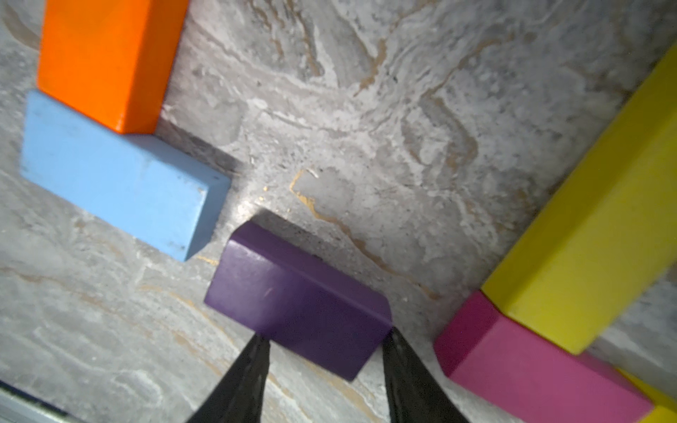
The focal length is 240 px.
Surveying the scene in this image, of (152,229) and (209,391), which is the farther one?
(209,391)

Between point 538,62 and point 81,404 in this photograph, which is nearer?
point 538,62

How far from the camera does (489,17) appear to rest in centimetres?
6.9

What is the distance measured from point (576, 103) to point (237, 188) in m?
0.11

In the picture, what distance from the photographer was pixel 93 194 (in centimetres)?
7.8

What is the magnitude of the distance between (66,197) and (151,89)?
4.4 centimetres

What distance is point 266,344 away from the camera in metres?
0.09

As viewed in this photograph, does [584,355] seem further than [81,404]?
No

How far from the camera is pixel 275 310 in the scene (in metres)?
0.08

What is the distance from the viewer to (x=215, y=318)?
102mm

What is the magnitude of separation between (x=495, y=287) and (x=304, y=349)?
70 mm

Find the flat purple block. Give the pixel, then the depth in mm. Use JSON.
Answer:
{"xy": [296, 304], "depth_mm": 81}

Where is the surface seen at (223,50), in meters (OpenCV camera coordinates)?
(-0.034, -0.047, 0.076)

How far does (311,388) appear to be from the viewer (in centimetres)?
10.7

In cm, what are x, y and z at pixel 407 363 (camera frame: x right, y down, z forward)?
(2.4, 4.5, 7.4)

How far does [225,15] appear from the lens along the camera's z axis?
7.4 cm

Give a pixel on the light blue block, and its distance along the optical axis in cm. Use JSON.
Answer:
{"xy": [117, 176], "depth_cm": 7.5}

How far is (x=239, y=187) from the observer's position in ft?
0.29

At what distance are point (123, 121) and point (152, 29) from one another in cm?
2.6
